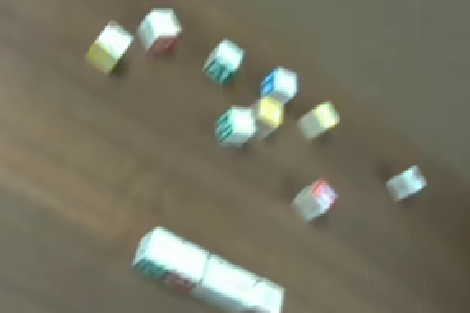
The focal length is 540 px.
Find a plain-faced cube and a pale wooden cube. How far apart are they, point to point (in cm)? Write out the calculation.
Plain-faced cube: pixel (161, 28), depth ≈ 58.4 cm
Pale wooden cube: pixel (317, 121), depth ≈ 66.4 cm
Offset across the image ≈ 21.3 cm
Depth offset = 66.4 - 58.4 = 8.0 cm
Straight-line distance = √(offset across the image² + depth offset²) = √(21.3² + 8.0²) = 22.8 cm
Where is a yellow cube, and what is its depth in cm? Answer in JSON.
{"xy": [267, 106], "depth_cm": 61.8}
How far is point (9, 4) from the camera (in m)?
0.533
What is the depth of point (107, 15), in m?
0.591
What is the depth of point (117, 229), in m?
0.499
